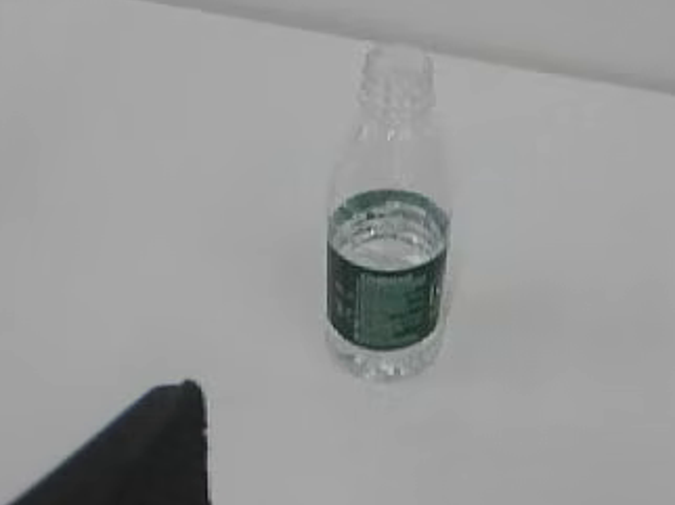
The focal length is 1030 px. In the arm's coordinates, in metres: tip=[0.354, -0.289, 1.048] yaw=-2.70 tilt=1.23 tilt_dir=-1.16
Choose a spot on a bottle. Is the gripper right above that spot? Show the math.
Bottle: at (388, 227)
Going straight down, the gripper lands: below the image
Error right in the image: about -0.004 m
Error up in the image: about 0.255 m
Image right, in the arm's axes = (cos(yaw), sin(yaw)) = (cos(-2.70), sin(-2.70)) = (-0.904, -0.427)
Image up, in the arm's axes = (-sin(yaw), cos(yaw)) = (0.427, -0.904)
Move = error right * image right + error up * image up = -0.004 * (-0.904, -0.427) + 0.255 * (0.427, -0.904) = (0.113, -0.229) m
Target = tip + move = (0.354, -0.289) + (0.113, -0.229) = (0.467, -0.518) m
Distance to move = sqrt(0.113^2 + (-0.229)^2) = 0.255 m
Lined up (within 0.02 m)? 0.255 >= 0.02, so no
